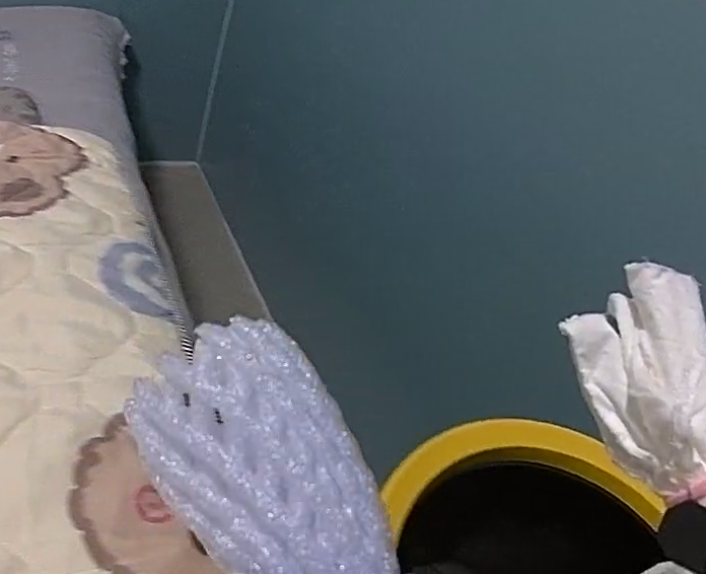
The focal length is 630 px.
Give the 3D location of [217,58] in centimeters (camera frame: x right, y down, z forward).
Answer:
(-35.4, -64.3, 160.8)

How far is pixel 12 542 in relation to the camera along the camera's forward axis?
254mm

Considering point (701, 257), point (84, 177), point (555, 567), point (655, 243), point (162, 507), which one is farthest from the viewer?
point (84, 177)

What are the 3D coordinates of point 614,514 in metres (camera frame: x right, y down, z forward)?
(0.185, 0.150, 0.387)

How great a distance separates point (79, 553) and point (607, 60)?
58.2cm

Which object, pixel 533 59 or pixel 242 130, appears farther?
pixel 242 130

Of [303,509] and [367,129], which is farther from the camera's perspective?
[367,129]

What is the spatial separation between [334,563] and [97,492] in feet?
0.763

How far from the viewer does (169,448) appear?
4.50 inches

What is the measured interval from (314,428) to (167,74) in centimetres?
165.8

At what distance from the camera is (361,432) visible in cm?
95.0

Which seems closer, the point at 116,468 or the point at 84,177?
the point at 116,468

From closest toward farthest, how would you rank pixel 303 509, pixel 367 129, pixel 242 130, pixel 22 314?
pixel 303 509, pixel 22 314, pixel 367 129, pixel 242 130

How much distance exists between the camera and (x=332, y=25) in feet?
3.391

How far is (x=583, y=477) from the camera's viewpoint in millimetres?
390

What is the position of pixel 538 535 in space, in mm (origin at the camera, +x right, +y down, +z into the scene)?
(138, 175, 414)

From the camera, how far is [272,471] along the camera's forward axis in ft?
0.359

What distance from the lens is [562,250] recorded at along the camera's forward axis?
601 mm

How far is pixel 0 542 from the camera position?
252 millimetres

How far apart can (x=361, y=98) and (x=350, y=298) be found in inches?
12.56

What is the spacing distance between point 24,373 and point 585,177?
19.91 inches

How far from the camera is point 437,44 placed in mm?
775

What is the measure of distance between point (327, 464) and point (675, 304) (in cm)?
13.0
